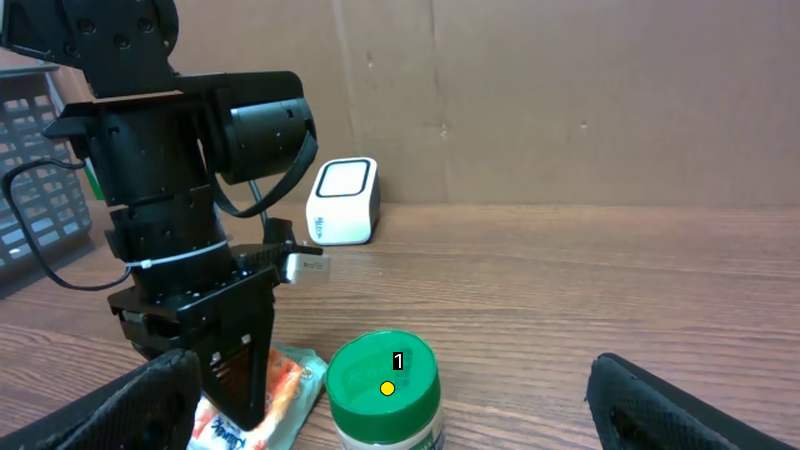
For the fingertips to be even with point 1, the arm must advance 93 millimeters.
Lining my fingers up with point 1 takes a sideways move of 5 millimeters to the left.
